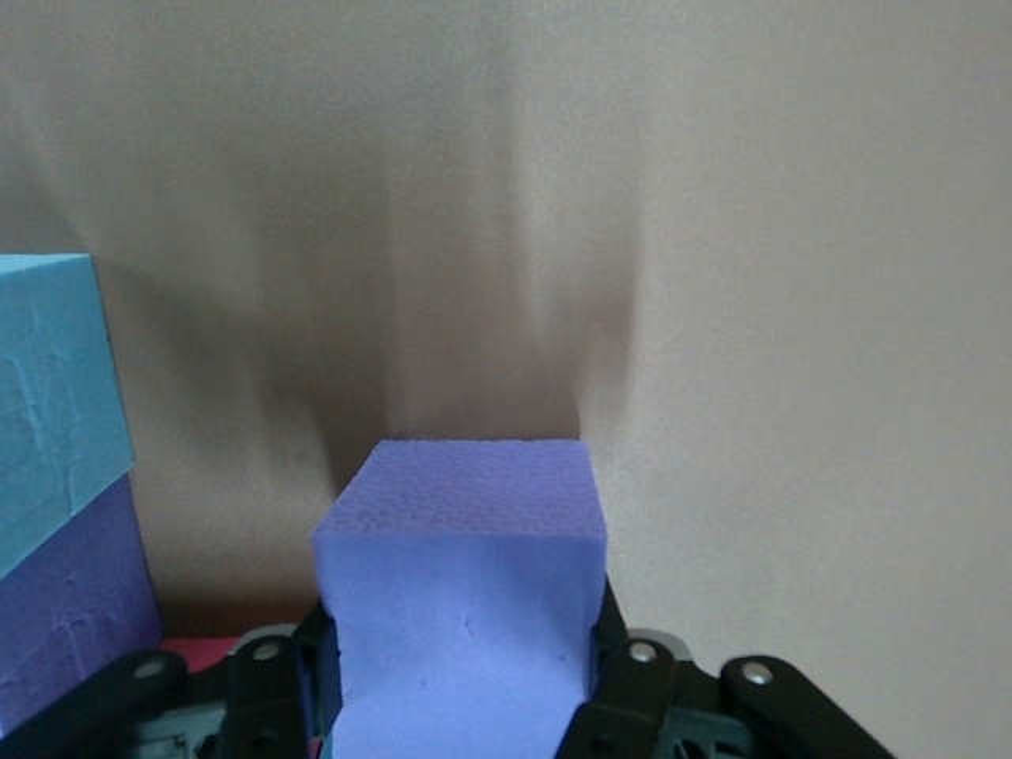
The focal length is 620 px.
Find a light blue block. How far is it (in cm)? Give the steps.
Location: (65, 438)
Endpoints: (66, 255), (66, 522)
Span in the image = 522 − 255 = 267 px
Real span ≈ 6.3 cm
Depth = focal length × real span / span in the image = 620 × 6.3 / 267 = 14.6 cm
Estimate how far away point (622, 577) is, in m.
0.20
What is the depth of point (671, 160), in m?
0.16
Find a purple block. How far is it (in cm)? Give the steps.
Location: (462, 549)
Endpoints: (323, 600), (600, 600)
Span in the image = 600 − 323 = 277 px
Real span ≈ 5.6 cm
Depth = focal length × real span / span in the image = 620 × 5.6 / 277 = 12.5 cm
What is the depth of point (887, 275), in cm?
16.9
